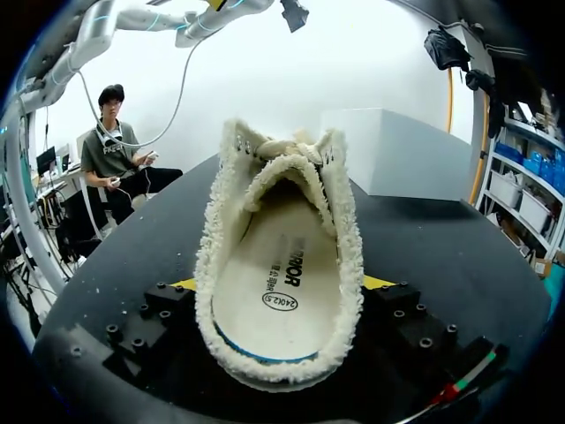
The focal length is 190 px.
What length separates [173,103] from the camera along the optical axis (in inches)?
47.72

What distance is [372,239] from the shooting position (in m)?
0.172

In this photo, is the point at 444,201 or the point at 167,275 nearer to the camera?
the point at 167,275

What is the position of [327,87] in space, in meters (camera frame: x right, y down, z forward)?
(0.333, -0.940, 1.173)

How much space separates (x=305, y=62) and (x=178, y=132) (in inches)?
47.76

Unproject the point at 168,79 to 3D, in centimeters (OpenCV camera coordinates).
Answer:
(-102.8, -115.4, 109.0)

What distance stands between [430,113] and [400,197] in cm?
160.9

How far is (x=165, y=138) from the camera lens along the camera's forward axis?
1.372 m

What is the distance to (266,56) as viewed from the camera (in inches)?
42.18

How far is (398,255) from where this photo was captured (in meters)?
0.148

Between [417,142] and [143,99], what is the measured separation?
206.2 centimetres

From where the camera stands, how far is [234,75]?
1.144m

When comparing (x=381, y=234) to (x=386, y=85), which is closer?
(x=381, y=234)

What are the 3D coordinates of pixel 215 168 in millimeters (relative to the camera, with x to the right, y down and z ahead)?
(-155, -96, 392)

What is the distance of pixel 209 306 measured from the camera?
0.067 metres

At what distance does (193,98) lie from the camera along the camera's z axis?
4.011 ft

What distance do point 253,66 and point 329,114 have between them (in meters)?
1.124

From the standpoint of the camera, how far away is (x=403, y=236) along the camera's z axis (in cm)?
17.6

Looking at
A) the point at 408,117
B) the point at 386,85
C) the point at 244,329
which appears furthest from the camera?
the point at 386,85

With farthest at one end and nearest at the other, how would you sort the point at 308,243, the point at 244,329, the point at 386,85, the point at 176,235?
the point at 386,85 → the point at 176,235 → the point at 308,243 → the point at 244,329

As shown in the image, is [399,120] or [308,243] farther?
[399,120]

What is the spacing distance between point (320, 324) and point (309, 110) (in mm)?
1458

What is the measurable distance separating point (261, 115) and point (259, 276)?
4.723ft
